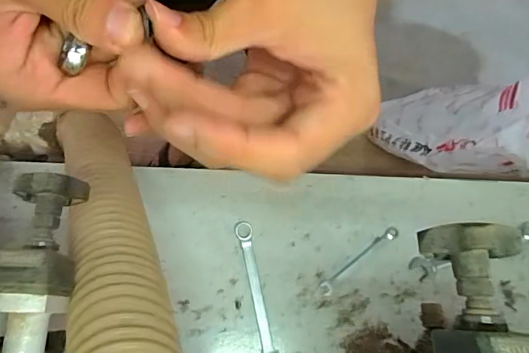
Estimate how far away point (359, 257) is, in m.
0.63
